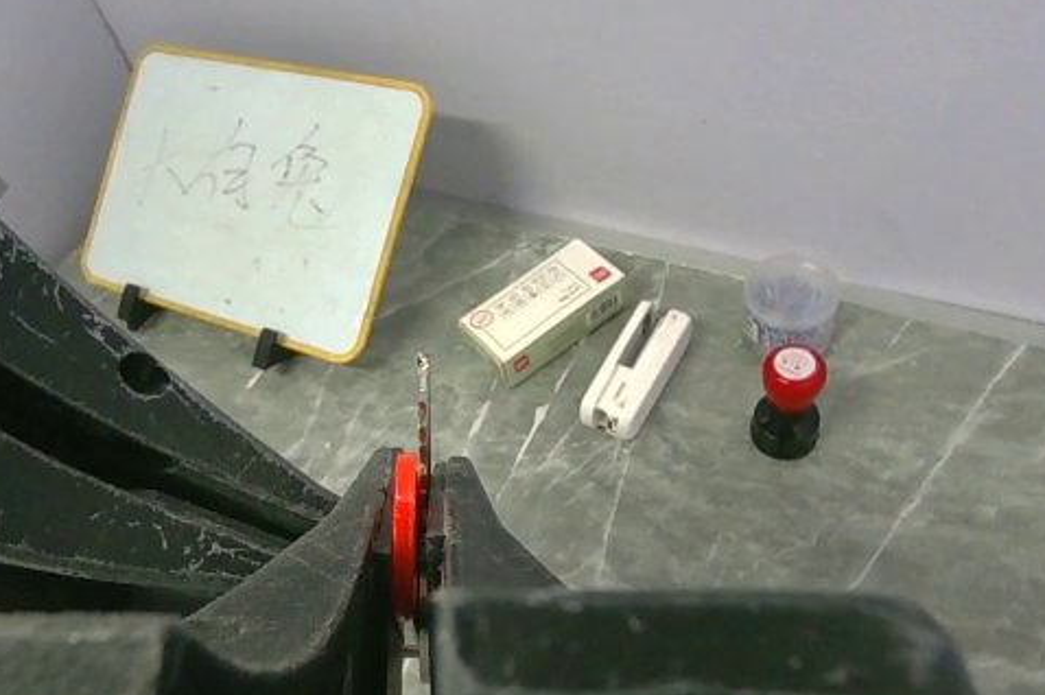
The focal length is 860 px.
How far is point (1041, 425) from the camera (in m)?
0.521
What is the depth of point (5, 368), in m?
0.139
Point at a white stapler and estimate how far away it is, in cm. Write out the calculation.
Location: (630, 381)
Endpoints: (610, 354), (665, 386)
Span in pixels = √((665 − 610)² + (386 − 354)²) = 64 px
Real span ≈ 4.2 cm
Depth = focal length × real span ÷ span in pixels = 860 × 4.2 ÷ 64 = 56.4 cm
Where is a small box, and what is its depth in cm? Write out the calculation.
Location: (567, 296)
Endpoints: (484, 354), (611, 264)
Span in pixels = √((611 − 484)² + (354 − 264)²) = 156 px
Real span ≈ 11.4 cm
Depth = focal length × real span ÷ span in pixels = 860 × 11.4 ÷ 156 = 62.8 cm
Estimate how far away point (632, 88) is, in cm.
60.0
